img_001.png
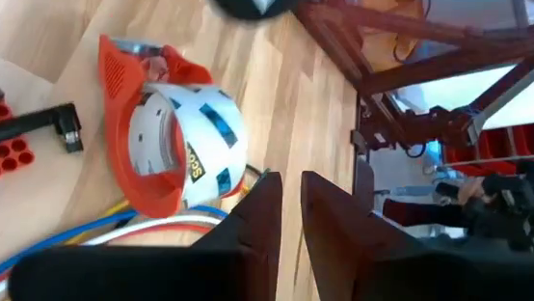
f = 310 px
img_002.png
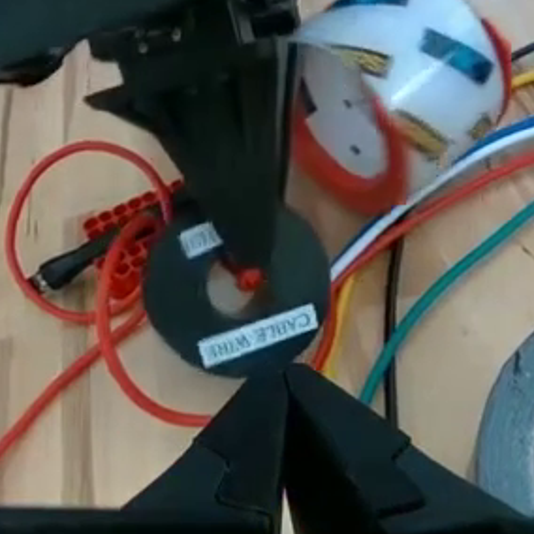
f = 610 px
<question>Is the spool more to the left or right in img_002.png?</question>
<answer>right</answer>
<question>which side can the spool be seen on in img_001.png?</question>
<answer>left</answer>
